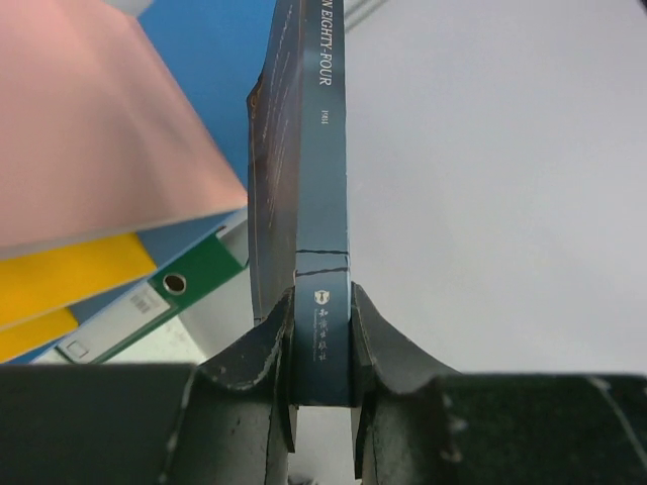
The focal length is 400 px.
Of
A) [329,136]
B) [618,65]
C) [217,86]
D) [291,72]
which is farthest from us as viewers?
[618,65]

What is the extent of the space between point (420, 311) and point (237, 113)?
1.656 ft

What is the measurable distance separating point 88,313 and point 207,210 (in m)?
0.250

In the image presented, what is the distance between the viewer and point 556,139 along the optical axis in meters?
0.629

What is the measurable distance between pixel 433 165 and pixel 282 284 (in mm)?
590

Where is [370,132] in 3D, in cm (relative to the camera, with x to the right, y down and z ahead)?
(7.2, -19.6, 69.5)

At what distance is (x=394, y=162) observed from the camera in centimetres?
69.4

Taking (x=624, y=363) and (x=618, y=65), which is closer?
(x=618, y=65)

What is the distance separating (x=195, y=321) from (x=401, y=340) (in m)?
0.787

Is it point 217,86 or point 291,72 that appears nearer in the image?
point 291,72

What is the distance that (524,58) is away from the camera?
24.51 inches

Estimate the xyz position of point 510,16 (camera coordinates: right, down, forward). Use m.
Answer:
(0.284, -0.358, 0.616)

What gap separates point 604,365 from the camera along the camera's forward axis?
0.664 m

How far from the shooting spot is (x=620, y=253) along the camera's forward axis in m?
0.630

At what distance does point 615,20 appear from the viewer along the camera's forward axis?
0.585 m

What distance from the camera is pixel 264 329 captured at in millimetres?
99

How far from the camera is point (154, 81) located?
0.324 meters

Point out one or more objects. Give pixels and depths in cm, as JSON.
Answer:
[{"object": "pink board", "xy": [91, 141], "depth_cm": 22.3}]
